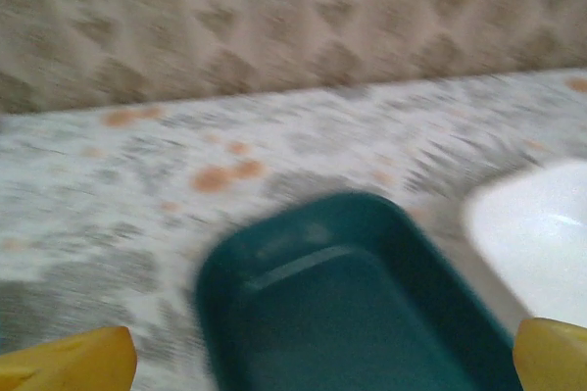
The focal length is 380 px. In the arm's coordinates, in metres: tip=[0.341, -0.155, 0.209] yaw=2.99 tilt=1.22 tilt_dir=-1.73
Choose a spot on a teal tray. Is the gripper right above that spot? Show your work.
Teal tray: at (362, 329)
Going straight down, the gripper lands: below the image
Gap right in the image ~ 0.033 m
Gap up in the image ~ 0.090 m
Image right, in the arm's axes = (cos(yaw), sin(yaw)) = (cos(2.99), sin(2.99)) = (-0.989, 0.151)
Image up, in the arm's axes = (-sin(yaw), cos(yaw)) = (-0.151, -0.989)
Move = gap right * image right + gap up * image up = 0.033 * (-0.989, 0.151) + 0.090 * (-0.151, -0.989) = (-0.046, -0.084) m
New position = tip + move = (0.341, -0.155) + (-0.046, -0.084) = (0.295, -0.239) m
Distance to move = sqrt((-0.046)**2 + (-0.084)**2) = 0.096 m
Lined up (within 0.02 m)? 0.096 >= 0.02, so no
